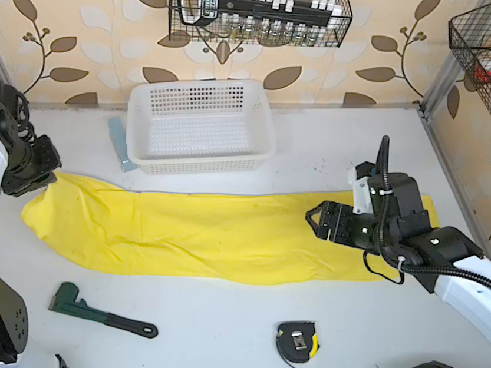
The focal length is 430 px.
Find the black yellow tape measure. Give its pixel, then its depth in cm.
(298, 342), 80.4 cm
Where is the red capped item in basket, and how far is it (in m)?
(489, 70), 0.826 m
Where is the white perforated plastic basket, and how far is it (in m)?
(171, 126), 1.190 m
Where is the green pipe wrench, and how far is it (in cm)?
(67, 299), 86.7 cm
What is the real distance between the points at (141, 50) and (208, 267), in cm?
57.8
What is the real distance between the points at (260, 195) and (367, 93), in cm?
46.9
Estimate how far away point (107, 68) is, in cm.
116.7
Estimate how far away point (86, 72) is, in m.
1.178
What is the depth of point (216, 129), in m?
1.176
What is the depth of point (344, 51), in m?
1.134
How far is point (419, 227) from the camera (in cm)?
61.3
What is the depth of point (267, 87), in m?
1.219
